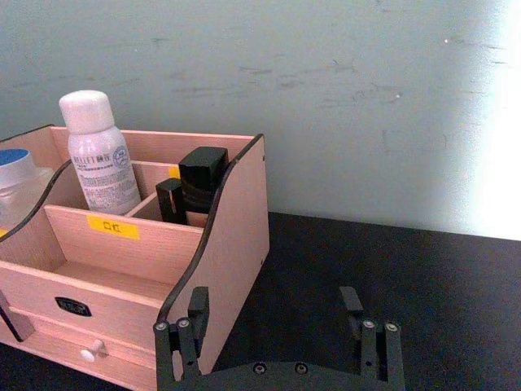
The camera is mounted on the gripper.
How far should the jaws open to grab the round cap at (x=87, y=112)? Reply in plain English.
3.6 cm, roughly.
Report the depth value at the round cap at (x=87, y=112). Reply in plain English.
Its depth is about 24.0 cm.
